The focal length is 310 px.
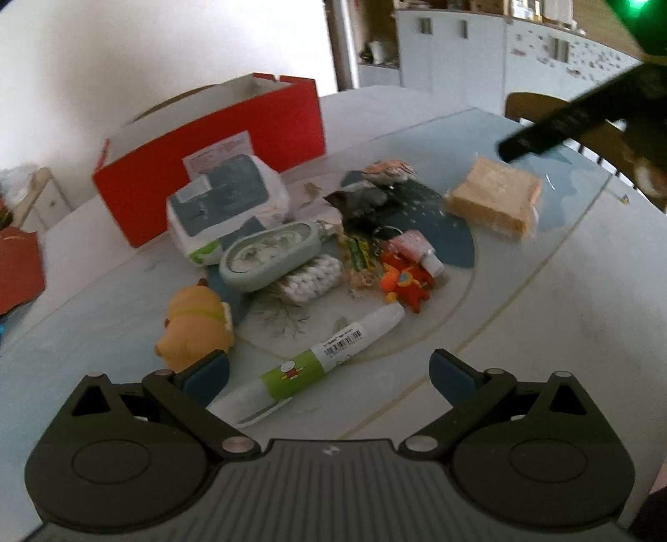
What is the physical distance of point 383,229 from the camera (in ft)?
0.920

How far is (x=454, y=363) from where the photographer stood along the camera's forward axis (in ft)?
0.364

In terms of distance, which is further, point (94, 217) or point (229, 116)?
point (94, 217)

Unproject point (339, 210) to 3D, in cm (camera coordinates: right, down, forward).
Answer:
(0.9, -6.1, 28.2)

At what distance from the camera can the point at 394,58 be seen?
92.53 inches

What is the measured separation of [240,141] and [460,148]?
0.945ft

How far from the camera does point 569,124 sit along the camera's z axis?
0.390 feet

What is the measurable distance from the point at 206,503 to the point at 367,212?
245 mm

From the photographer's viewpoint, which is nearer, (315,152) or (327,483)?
(327,483)

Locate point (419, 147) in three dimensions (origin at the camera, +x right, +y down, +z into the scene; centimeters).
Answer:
(12.2, -17.8, 38.9)

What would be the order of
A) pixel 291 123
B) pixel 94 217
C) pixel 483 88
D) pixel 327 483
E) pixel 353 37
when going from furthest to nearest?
1. pixel 353 37
2. pixel 483 88
3. pixel 94 217
4. pixel 291 123
5. pixel 327 483

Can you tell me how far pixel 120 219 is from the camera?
29.3 centimetres

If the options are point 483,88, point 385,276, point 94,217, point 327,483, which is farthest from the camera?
point 483,88

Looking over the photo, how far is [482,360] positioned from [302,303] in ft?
0.433

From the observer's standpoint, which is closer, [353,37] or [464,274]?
[464,274]

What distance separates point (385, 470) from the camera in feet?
0.169

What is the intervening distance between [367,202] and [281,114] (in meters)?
0.170

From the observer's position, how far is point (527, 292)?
209 mm

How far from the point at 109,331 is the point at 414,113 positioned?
55.3 centimetres

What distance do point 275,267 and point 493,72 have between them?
7.323 feet

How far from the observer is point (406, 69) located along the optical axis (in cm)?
217.7

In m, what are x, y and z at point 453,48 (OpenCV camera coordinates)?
(0.898, -1.657, 1.681)

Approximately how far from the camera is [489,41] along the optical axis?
4.642 feet
